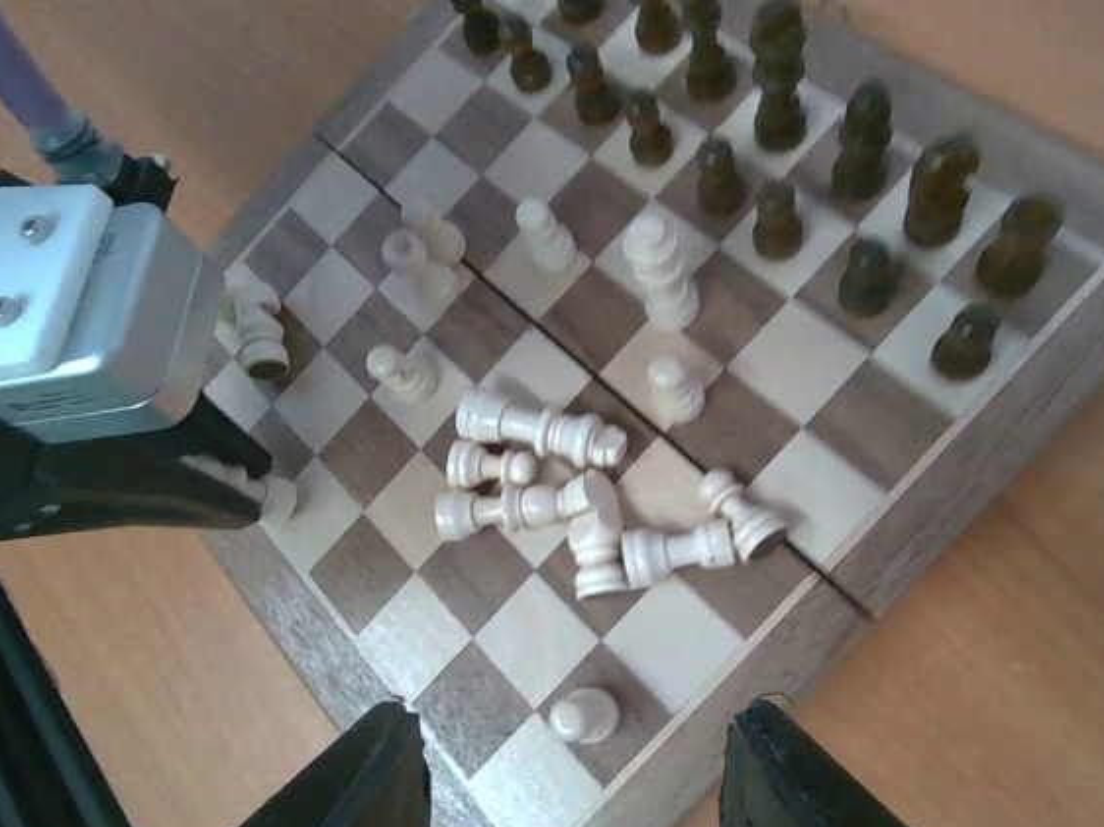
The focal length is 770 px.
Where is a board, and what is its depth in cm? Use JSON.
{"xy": [884, 456], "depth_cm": 22.1}
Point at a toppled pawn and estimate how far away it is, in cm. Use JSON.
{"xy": [963, 352], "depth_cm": 20.5}
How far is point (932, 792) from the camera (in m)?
0.22
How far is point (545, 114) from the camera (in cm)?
28.6
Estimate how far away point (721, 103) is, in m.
0.27
